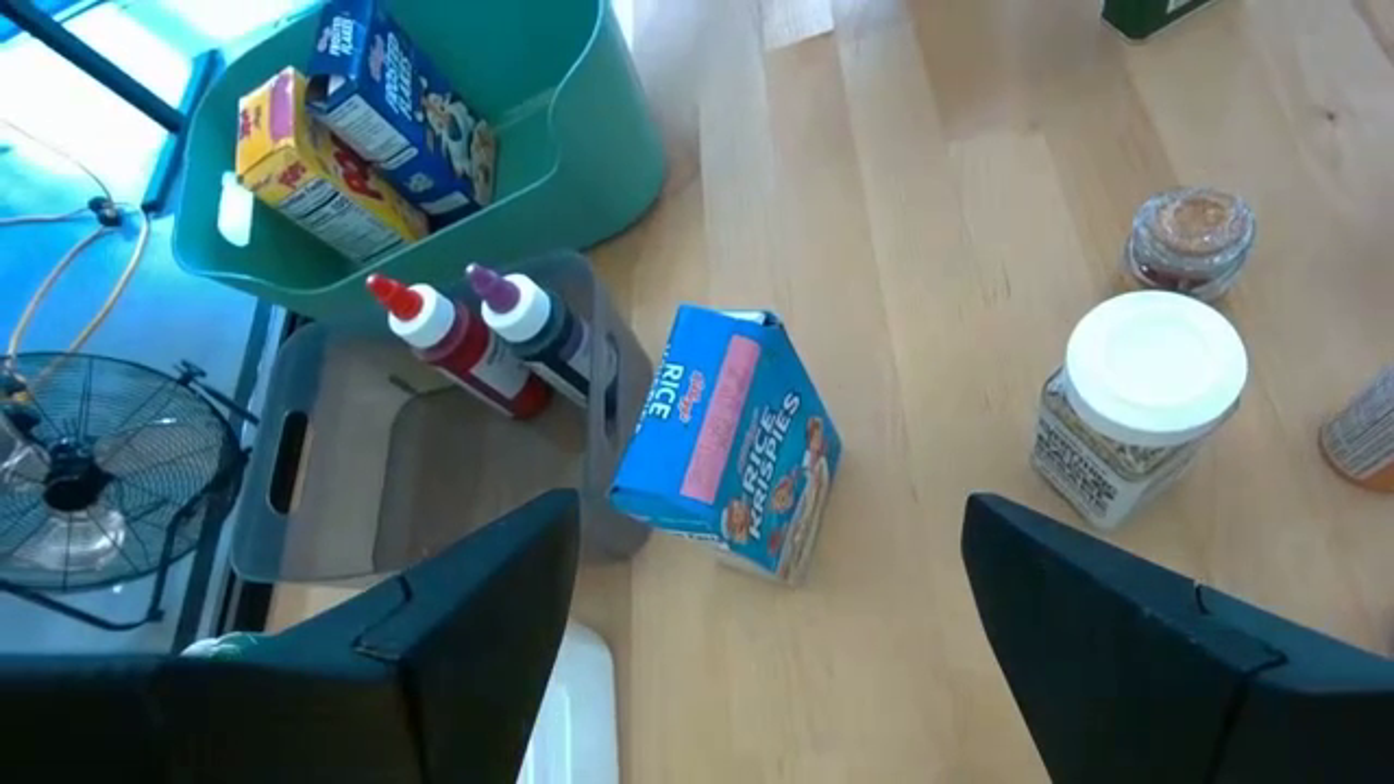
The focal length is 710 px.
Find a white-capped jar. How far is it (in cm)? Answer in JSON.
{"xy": [1140, 395], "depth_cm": 19.7}
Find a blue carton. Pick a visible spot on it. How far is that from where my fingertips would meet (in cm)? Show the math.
Where the fingertips would meet: pixel (768, 522), depth: about 11.0 cm
Blue carton: pixel (724, 478), depth: about 22.1 cm
Ahead = object depth - fingertip depth = 22.1 - 11.0 = 11.1 cm
Right of the fingertips: about -0.4 cm
Down from the fingertips: about 0.6 cm
Total distance = sqrt(ahead^2 + right^2 + down^2) = sqrt(11.1^2 + (-0.4)^2 + 0.6^2) = 11.1 cm
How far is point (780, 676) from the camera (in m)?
0.30
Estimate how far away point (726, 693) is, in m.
0.31
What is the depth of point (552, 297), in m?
0.32
